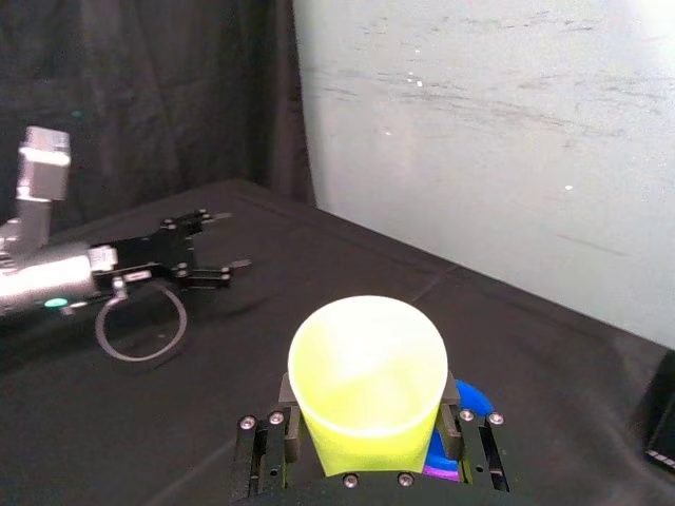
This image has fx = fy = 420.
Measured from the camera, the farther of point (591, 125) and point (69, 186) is point (69, 186).
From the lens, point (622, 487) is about 0.31 meters away.
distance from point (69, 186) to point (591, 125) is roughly 0.88 meters
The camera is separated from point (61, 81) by 0.69 meters.
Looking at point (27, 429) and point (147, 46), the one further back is point (147, 46).
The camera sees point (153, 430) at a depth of 0.37 meters.
